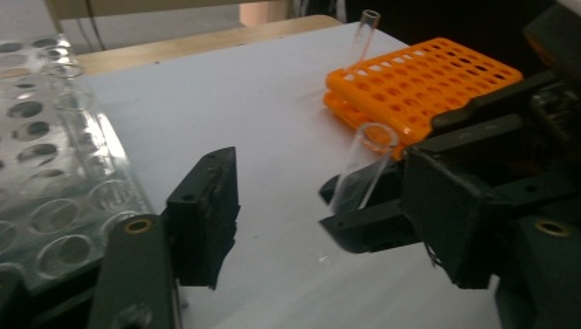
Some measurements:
(1) How far back from the lens is the tube at (359, 170)?
A) 3.5 in B) 8.8 in C) 2.2 in D) 5.6 in
Solution: D
(2) Find the depth of the point at (459, 214).
A) 1.9 in B) 1.2 in C) 3.0 in
Solution: C
(3) Is the point at (202, 230) more than 5.9 in from where the picture was taken?
A) No B) Yes
Solution: A
(4) Is the point at (513, 232) in front of the point at (58, 22), as seen from the camera?
A) Yes B) No
Solution: A
(5) What depth does the camera see the point at (395, 246) at?
A) 7.4 in B) 10.8 in C) 5.1 in
Solution: C
(6) What distance is the point at (363, 236) from the camera at?
A) 8.6 in B) 5.1 in
Solution: B
(7) Checking: how far is the point at (563, 180) from my camera right now?
A) 4.0 in B) 2.8 in
Solution: A
